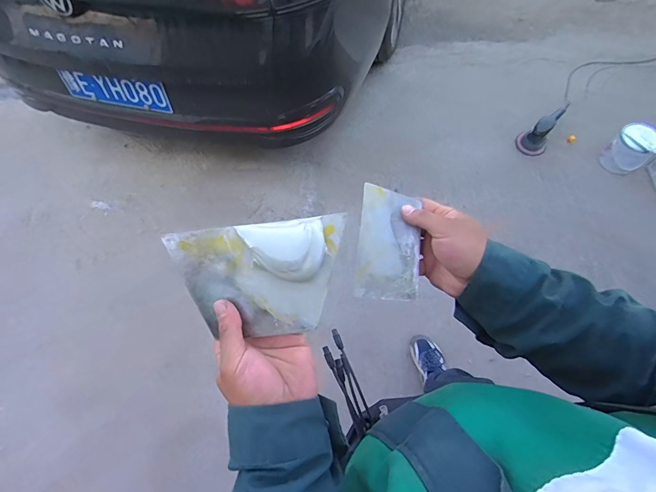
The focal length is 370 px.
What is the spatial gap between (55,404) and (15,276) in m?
0.668

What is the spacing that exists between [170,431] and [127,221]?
972 mm

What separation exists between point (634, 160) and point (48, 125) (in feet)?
9.499

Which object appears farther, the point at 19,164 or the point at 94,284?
the point at 19,164

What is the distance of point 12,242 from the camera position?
177.9 centimetres

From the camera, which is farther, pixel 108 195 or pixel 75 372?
pixel 108 195

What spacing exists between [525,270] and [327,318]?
1160 millimetres

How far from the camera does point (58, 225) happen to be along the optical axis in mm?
1803

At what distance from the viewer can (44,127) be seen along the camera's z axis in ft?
6.747

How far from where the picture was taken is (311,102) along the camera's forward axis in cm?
152.8

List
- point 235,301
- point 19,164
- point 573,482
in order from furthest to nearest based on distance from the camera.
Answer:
point 19,164 > point 235,301 > point 573,482

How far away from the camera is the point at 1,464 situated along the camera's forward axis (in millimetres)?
1348

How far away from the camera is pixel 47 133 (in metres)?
2.041

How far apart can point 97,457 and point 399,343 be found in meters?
1.184

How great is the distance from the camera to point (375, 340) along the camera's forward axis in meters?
1.489

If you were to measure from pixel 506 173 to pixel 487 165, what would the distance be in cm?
9.3

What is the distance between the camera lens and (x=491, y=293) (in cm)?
39.5

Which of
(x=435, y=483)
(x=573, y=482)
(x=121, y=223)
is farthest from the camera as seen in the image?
(x=121, y=223)

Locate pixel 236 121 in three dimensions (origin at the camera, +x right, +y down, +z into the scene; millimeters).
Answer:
(-346, -471, 1402)

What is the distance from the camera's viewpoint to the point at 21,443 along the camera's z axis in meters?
1.362

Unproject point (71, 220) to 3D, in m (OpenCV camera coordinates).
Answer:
(-1.249, -0.125, 1.806)

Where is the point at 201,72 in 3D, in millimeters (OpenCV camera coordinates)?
(-416, -570, 1217)
